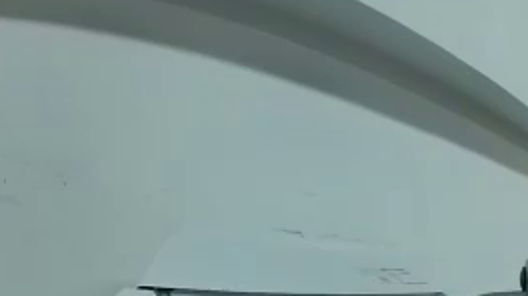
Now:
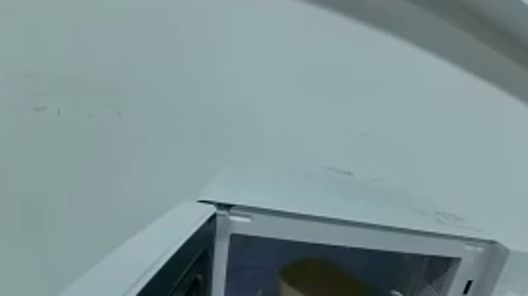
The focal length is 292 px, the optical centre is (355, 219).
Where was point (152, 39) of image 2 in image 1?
[95, 109]
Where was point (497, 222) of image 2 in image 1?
[449, 262]
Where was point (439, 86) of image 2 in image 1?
[378, 140]
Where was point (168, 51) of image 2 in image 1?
[110, 120]
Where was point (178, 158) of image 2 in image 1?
[124, 229]
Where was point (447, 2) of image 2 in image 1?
[380, 59]
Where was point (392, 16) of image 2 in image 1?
[329, 76]
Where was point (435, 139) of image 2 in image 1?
[379, 190]
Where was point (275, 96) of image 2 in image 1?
[218, 162]
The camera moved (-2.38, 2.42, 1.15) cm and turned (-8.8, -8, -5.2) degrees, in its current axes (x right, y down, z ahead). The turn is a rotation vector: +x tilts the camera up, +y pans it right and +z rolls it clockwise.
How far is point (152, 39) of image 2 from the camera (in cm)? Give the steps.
In image 1: (95, 109)
Lens distortion: too large to triangulate
Depth by eye ≈ 47.2 cm
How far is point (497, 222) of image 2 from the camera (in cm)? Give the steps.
In image 1: (449, 262)
Lens distortion: too large to triangulate
Depth by eye ≈ 89.2 cm
